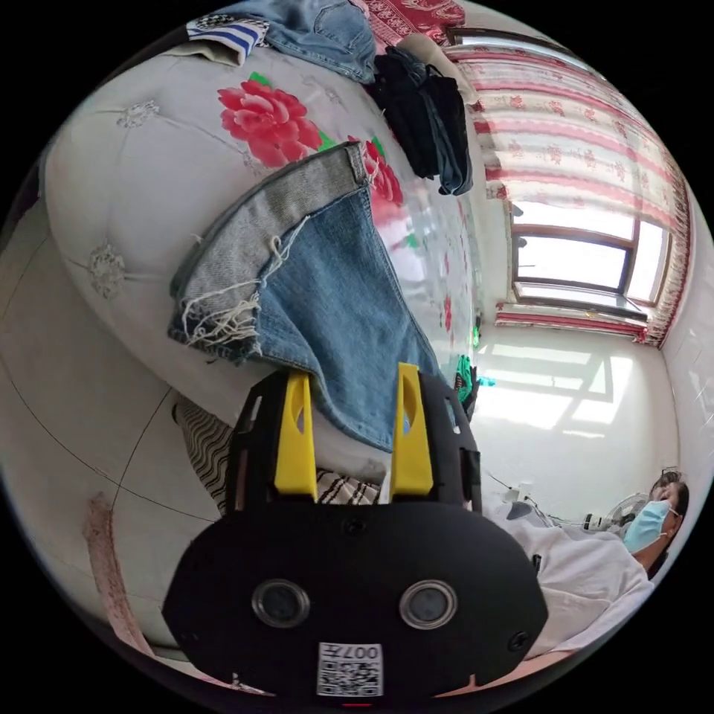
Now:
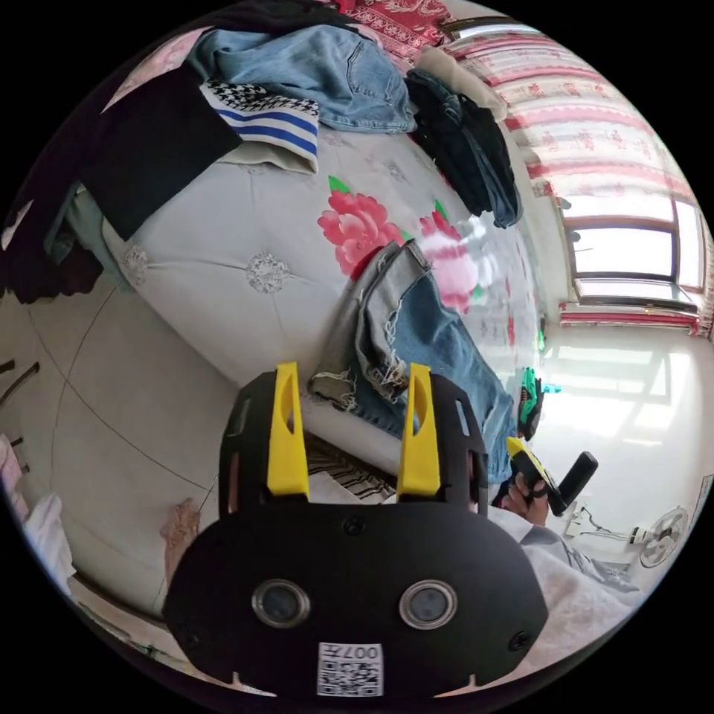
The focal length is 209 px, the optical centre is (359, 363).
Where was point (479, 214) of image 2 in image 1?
[424, 176]
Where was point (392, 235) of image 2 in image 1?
[306, 129]
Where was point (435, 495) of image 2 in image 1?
on the gripper
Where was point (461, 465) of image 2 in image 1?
on the gripper
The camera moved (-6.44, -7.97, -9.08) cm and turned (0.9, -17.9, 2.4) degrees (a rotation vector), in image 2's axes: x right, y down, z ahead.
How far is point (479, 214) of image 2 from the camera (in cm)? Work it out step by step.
Same point in image 1: (424, 176)
Lens distortion: too large to triangulate
Estimated depth ≈ 41.4 cm
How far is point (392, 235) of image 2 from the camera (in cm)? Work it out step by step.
Same point in image 1: (306, 129)
Lens distortion: too large to triangulate
Estimated depth ≈ 23.5 cm
